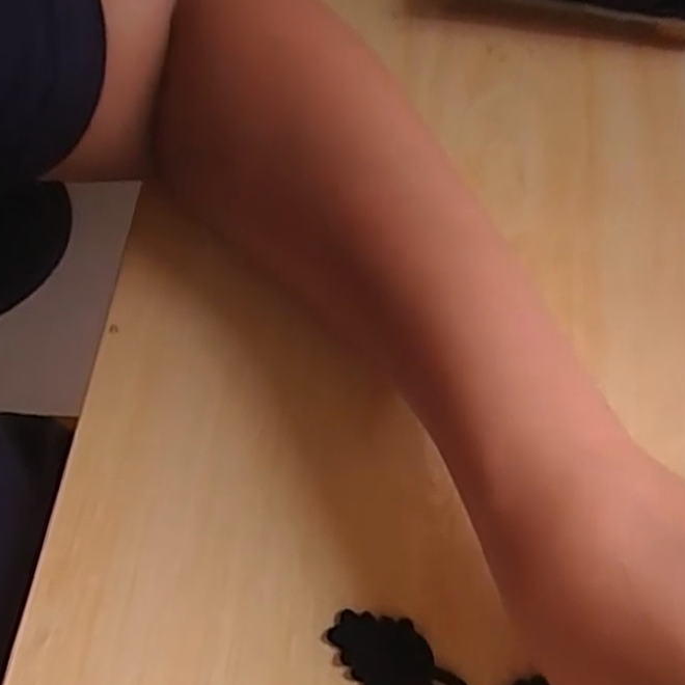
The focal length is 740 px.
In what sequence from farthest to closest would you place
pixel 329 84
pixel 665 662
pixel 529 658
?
pixel 329 84
pixel 529 658
pixel 665 662

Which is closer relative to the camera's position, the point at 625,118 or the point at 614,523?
the point at 614,523

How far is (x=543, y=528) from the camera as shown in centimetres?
17.4

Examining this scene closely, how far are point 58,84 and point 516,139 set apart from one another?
18.2 centimetres

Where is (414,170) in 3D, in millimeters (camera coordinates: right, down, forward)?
(22, -52, 221)

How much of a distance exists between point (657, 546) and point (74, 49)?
213mm

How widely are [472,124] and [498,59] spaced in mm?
46

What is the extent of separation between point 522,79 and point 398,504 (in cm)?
20.3

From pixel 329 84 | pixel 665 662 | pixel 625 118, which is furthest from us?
pixel 625 118

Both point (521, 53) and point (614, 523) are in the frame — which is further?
point (521, 53)

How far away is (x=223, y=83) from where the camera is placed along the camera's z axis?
25.8 centimetres

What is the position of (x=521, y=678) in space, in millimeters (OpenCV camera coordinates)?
(53, 98, 217)

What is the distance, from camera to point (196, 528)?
0.25 m

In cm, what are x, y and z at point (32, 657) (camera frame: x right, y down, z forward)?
(-9.3, 9.5, 22.8)

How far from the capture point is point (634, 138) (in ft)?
1.06

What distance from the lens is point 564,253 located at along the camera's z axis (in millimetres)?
285

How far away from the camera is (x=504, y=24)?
13.73 inches

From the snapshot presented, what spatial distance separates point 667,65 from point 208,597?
304 mm

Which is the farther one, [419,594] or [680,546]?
[419,594]

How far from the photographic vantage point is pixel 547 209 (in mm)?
294

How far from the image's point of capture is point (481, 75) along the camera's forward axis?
329 millimetres

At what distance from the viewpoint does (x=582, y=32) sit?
13.60 inches

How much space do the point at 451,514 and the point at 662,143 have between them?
19.5cm
